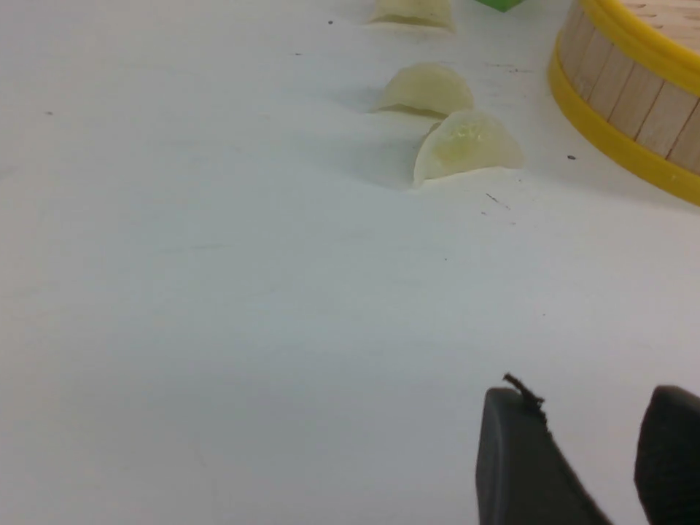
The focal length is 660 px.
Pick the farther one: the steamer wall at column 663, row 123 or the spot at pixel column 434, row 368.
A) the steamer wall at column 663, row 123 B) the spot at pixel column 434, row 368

A

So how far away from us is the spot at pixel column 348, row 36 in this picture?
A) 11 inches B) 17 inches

B

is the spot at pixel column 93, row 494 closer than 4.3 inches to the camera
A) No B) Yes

A

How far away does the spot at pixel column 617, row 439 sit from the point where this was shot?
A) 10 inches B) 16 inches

A

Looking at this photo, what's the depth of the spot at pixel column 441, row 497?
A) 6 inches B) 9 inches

B

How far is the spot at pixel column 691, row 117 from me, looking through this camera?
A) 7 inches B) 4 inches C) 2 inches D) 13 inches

D

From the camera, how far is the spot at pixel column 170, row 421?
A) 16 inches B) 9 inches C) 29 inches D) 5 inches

B

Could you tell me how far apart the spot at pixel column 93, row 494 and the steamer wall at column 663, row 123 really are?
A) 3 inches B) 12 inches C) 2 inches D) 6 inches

B

